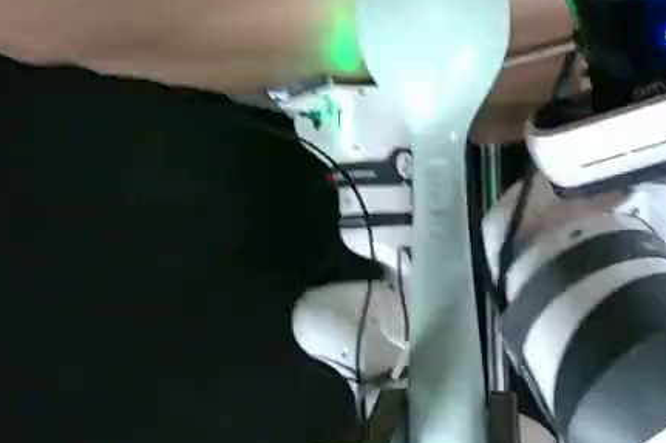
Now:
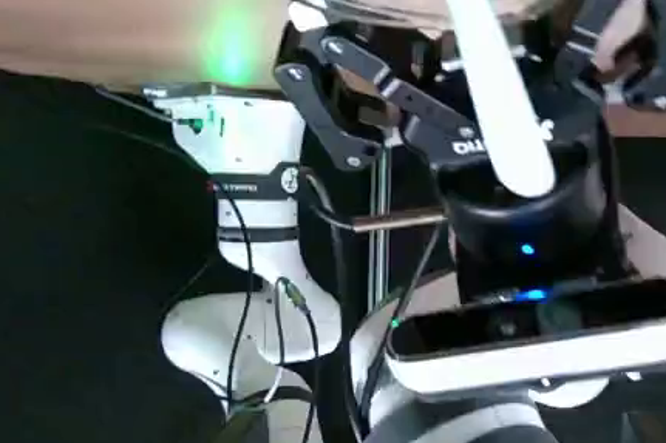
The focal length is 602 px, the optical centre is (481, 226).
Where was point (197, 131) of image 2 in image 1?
[317, 124]
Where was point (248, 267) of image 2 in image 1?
[369, 253]
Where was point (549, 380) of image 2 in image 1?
out of view
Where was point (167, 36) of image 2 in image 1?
out of view
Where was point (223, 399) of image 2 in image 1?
[352, 380]
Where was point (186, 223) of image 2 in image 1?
[310, 217]
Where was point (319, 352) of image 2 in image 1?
hidden
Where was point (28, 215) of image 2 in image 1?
[174, 209]
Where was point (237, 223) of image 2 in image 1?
[358, 208]
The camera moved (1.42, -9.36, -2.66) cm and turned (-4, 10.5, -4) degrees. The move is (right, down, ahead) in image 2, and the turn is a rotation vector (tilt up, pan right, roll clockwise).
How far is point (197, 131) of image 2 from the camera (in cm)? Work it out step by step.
In image 1: (317, 124)
Lens distortion: small
Without the rotation = (317, 124) rotated by (4, -10.5, 4) degrees = (197, 55)
Parallax in y = 55 − 131 = -76 px
Pixels from centre = 55 − 226 = -171 px
Depth = (focal length × move down − pixels from centre × move ahead) / parallax = (602 × (-9.36) − (-171) × (-2.66)) / (-76) = (-5634.72 − 454.86) / (-76) = -6089.58 / (-76) = 80.1 cm
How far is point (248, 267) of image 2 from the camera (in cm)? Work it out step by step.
In image 1: (369, 253)
Lens distortion: small
Without the rotation = (369, 253) rotated by (4, -10.5, 4) degrees = (249, 199)
Parallax in y = 199 − 267 = -68 px
Pixels from centre = 199 − 226 = -27 px
Depth = (focal length × move down − pixels from centre × move ahead) / parallax = (602 × (-9.36) − (-27) × (-2.66)) / (-68) = (-5634.72 − 71.82) / (-68) = -5706.54 / (-68) = 83.9 cm
